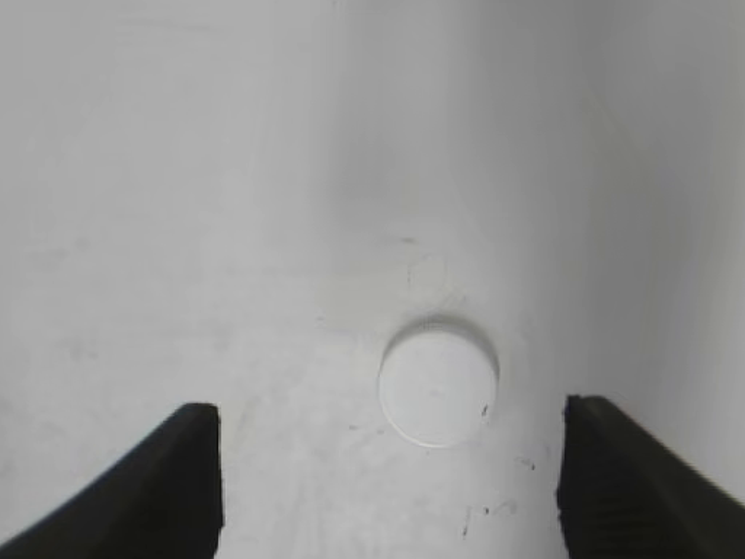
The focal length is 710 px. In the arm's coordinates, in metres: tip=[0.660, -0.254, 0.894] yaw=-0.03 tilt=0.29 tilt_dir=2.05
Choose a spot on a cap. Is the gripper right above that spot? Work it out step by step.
Cap: pixel (438, 385)
Spot straight below the gripper: (433, 330)
Gap right in the image ≈ 0.002 m
Gap up in the image ≈ -0.017 m
Image right, in the arm's axes = (cos(yaw), sin(yaw)) = (cos(-0.03), sin(-0.03)) = (1.000, -0.030)
Image up, in the arm's axes = (-sin(yaw), cos(yaw)) = (0.030, 1.000)
Move = gap right × image right + gap up × image up = 0.002 × (1.000, -0.030) + (-0.017) × (0.030, 1.000) = (0.001, -0.017) m
New position = tip + move = (0.660, -0.254) + (0.001, -0.017) = (0.661, -0.271) m
Length of the move = √(0.001² + (-0.017)²) = 0.017 m
Lined up (within 0.02 m)? 0.017 < 0.02, so yes
